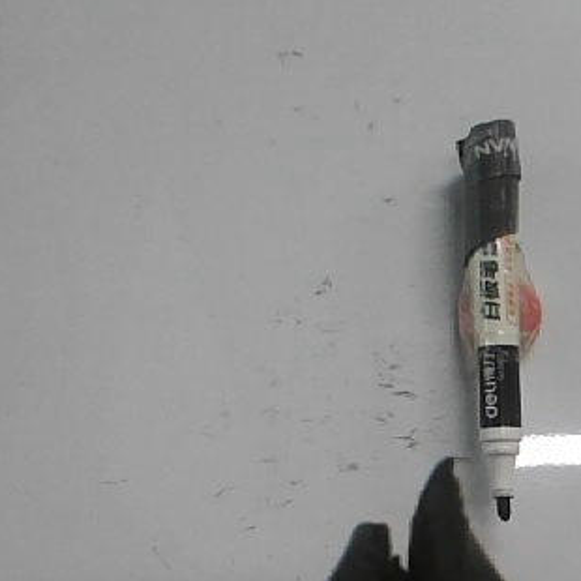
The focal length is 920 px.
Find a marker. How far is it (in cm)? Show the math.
Position in the image: (499, 302)
Opposite edges: (497, 120), (501, 518)
Span in pixels = √((501 - 497)² + (518 - 120)²) = 398 px
Actual span ≈ 13.6 cm
Depth = focal length × actual span / span in pixels = 920 × 13.6 / 398 = 31.4 cm
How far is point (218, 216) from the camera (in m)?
0.346
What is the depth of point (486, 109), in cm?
34.8
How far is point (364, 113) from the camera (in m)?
0.350
